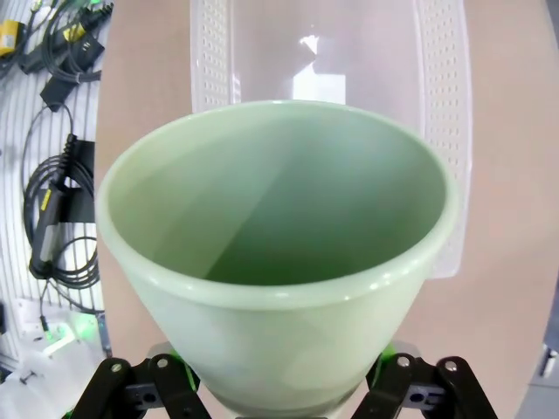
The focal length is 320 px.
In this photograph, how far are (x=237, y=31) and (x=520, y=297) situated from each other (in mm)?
456

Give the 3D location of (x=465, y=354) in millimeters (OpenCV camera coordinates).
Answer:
(228, 166, 324)

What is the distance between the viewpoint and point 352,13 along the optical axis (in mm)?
283

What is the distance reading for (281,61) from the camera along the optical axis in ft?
0.964

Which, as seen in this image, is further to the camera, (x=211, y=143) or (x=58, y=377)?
(x=58, y=377)

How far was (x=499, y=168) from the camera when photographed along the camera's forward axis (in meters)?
0.295

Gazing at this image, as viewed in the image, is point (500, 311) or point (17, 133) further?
point (17, 133)

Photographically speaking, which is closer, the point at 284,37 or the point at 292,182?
the point at 292,182

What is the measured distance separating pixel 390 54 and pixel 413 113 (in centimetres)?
6.8

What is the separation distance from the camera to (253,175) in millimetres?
121

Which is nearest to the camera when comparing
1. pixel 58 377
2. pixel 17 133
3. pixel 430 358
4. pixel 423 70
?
pixel 423 70

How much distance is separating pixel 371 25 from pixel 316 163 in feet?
0.864

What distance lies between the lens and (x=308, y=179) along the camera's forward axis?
0.397 ft

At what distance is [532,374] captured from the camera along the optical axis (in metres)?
0.325

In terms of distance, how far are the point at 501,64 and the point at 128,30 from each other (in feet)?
1.449

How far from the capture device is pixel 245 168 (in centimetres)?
11.8

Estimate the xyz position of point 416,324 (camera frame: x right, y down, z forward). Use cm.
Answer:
(15.1, 11.5, 32.1)

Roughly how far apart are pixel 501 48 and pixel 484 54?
0.112 feet

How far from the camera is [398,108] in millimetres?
294

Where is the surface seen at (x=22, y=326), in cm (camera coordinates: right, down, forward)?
(-57.6, 23.5, 50.8)

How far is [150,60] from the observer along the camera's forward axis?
0.298 meters

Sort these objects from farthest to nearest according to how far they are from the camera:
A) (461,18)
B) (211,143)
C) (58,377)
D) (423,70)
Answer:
(58,377)
(423,70)
(461,18)
(211,143)

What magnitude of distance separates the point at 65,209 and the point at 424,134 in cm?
55.0
